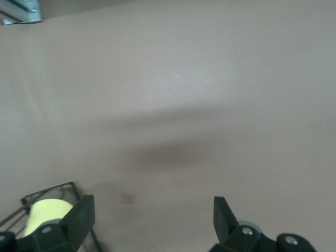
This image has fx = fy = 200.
Where's the yellow cup @ 45,215 relative to the claw, left or right? -> Left for the yellow cup @ 45,215.
Where does the yellow cup @ 45,215 lie vertically with respect to the gripper's line of approach, according to the wrist camera? Round it. -> Offset is 3 inches down.
How far does the hand need to go straight ahead to be even with the yellow cup @ 45,215? Round it. -> Estimated 5 inches.
